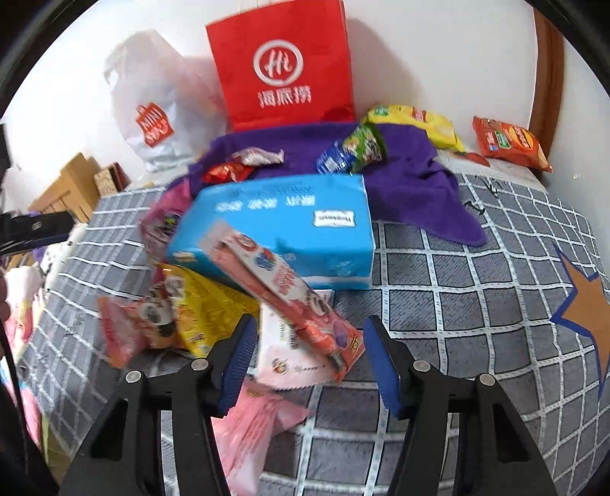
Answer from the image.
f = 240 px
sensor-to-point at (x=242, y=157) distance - 30 centimetres
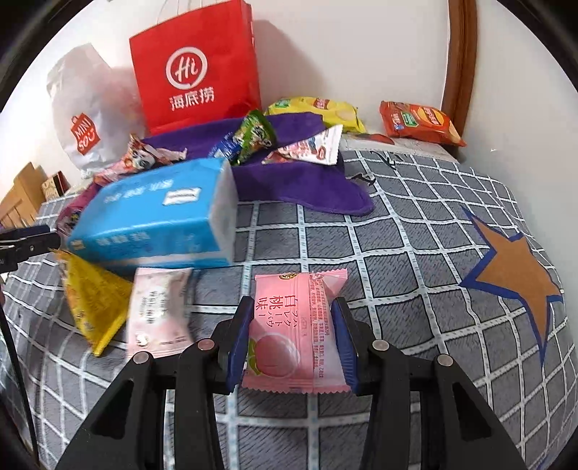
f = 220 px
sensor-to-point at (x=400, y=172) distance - 25 centimetres
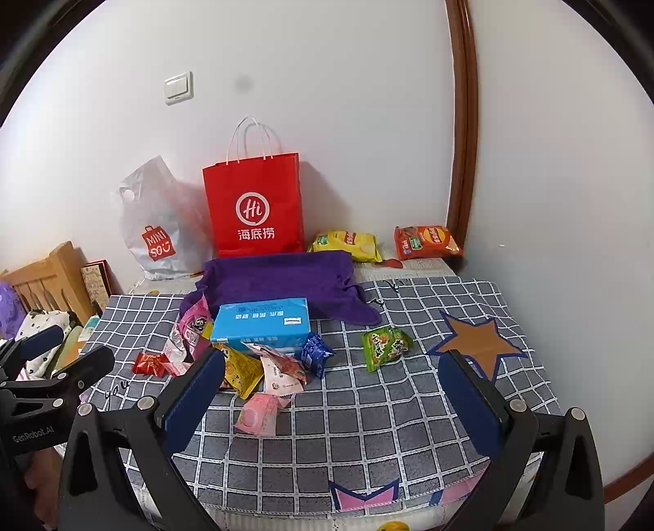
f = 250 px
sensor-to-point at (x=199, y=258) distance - 60 centimetres
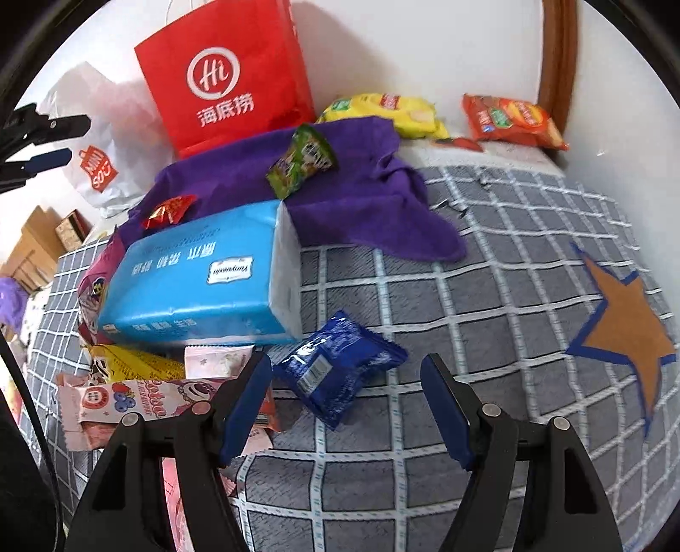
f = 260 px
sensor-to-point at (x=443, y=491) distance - 10 centimetres
